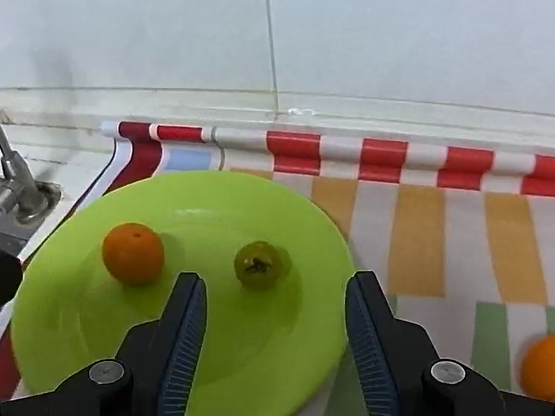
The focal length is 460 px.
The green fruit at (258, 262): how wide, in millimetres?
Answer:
30 mm
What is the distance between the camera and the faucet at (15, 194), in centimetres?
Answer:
35.6 cm
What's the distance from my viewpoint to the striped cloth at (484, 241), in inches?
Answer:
11.8 in
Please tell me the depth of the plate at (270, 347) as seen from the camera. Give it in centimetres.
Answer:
24.3 cm
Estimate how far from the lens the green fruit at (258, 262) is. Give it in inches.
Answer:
10.6 in
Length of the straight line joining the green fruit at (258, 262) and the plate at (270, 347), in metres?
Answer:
0.052 m
